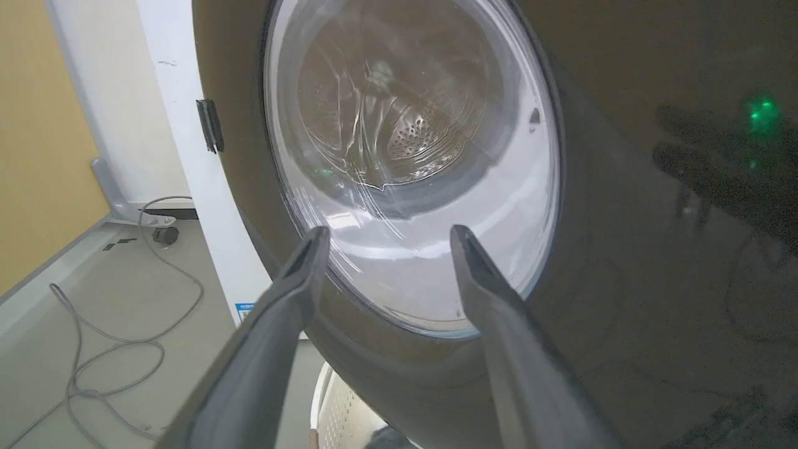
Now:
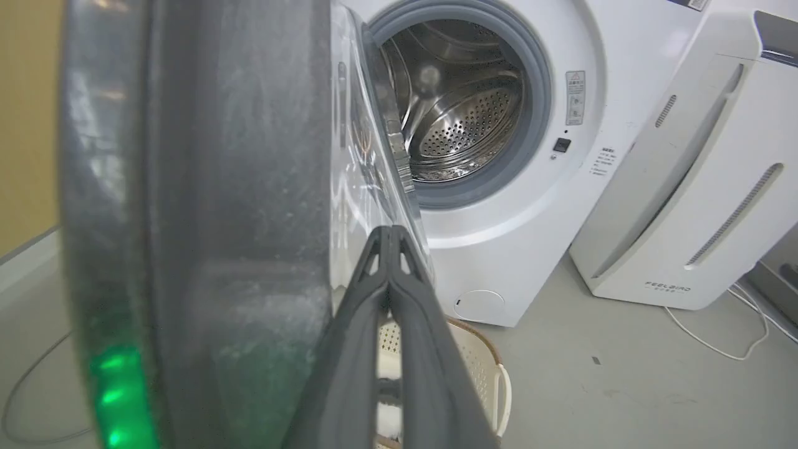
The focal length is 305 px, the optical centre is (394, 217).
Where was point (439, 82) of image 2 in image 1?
[393, 77]
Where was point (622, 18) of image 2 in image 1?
out of view
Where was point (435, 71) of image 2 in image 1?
[387, 66]
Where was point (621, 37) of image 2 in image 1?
out of view
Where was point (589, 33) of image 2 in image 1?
out of view
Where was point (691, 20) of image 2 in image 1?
out of view
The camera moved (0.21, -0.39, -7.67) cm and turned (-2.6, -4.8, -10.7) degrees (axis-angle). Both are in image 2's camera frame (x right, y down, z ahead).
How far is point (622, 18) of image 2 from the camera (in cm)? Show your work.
In image 1: out of view, so can't triangulate
Depth: about 37.4 cm
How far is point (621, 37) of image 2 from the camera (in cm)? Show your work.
In image 1: out of view, so can't triangulate
Depth: about 38.5 cm
